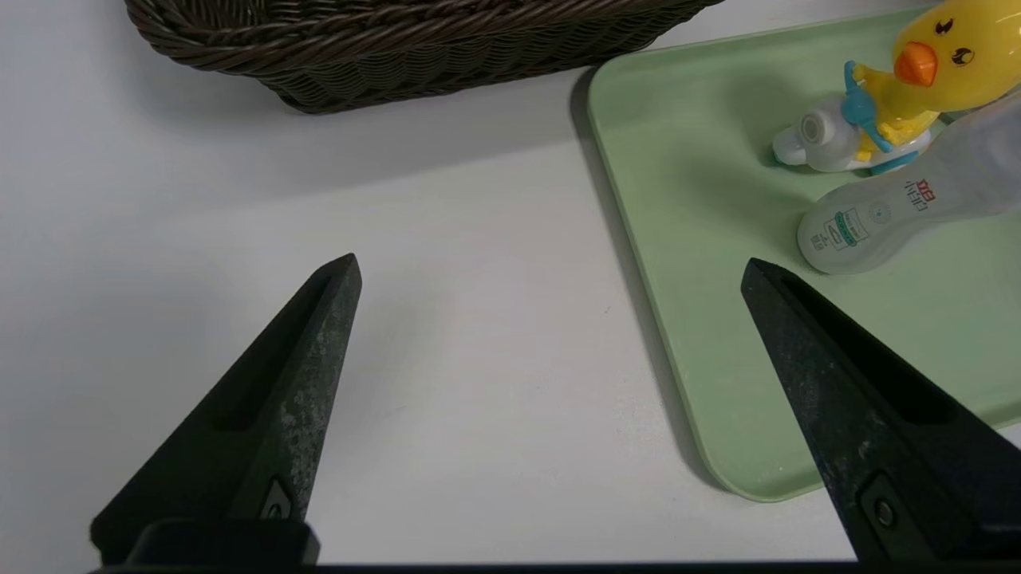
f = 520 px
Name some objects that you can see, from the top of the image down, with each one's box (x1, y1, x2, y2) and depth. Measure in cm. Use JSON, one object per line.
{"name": "brown wicker basket", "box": [126, 0, 722, 113], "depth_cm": 20.5}
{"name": "yellow duck toy", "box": [853, 0, 1021, 162], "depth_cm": 22.6}
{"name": "green tray", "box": [589, 10, 1021, 501], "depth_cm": 32.0}
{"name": "clear plastic bottle", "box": [798, 94, 1021, 274], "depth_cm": 20.0}

